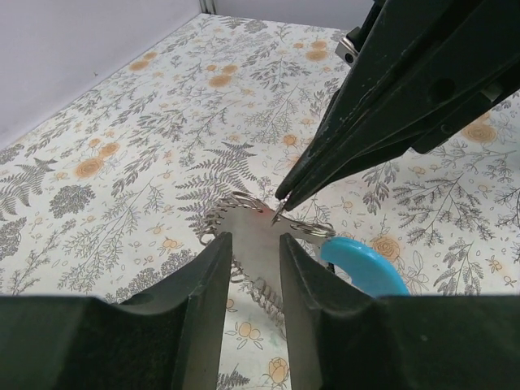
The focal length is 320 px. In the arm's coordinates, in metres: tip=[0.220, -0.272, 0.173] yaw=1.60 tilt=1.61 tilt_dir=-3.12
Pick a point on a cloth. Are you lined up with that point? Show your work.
Cloth: at (109, 187)
Where the gripper would land, going straight down: (279, 346)
Gap right in the image ≈ -0.218 m
Gap up in the image ≈ 0.208 m
Image right, in the arm's axes = (cos(yaw), sin(yaw)) = (cos(1.60), sin(1.60)) = (-0.029, 1.000)
Image up, in the arm's axes = (-sin(yaw), cos(yaw)) = (-1.000, -0.029)
Move = gap right × image right + gap up × image up = -0.218 × (-0.029, 1.000) + 0.208 × (-1.000, -0.029) = (-0.202, -0.224) m
Goal = tip + move = (0.220, -0.272) + (-0.202, -0.224) = (0.018, -0.496) m
Length of the move = √((-0.202)² + (-0.224)²) = 0.302 m
Lined up (within 0.02 m)? 0.302 ≥ 0.02, so no
